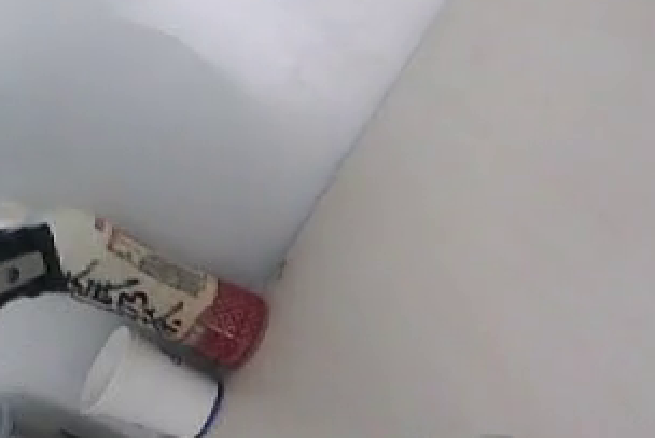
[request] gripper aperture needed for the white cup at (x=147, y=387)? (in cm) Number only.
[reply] 5.9
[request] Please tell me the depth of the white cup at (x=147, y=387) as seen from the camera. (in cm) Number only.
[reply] 84.6
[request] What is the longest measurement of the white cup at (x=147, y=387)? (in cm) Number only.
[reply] 10.6
